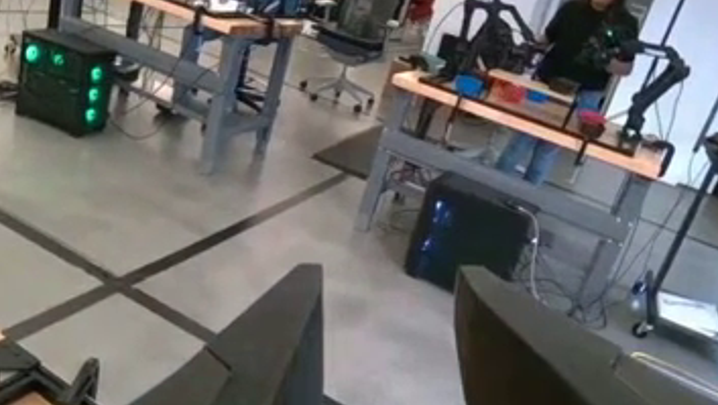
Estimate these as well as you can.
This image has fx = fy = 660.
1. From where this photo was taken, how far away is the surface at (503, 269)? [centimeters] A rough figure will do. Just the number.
289
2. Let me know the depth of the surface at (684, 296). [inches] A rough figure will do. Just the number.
132
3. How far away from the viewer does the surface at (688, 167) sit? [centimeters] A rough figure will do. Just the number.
378
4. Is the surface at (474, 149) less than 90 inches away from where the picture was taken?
No.
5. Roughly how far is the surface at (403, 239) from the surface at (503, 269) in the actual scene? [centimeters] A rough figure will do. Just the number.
58
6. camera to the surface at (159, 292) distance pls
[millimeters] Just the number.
2329
